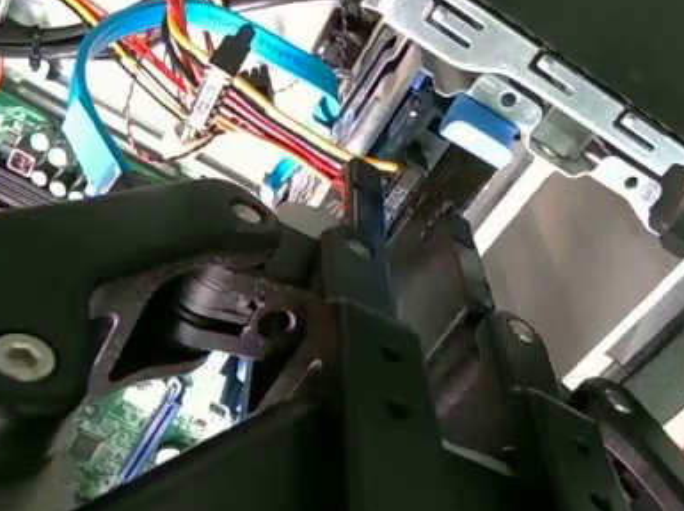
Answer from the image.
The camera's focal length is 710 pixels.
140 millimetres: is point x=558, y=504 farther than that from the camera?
No

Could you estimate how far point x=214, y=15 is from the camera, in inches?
7 inches

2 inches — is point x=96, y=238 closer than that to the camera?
No

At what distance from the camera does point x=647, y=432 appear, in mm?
115 millimetres

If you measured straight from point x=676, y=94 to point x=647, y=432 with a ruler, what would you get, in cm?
7 centimetres

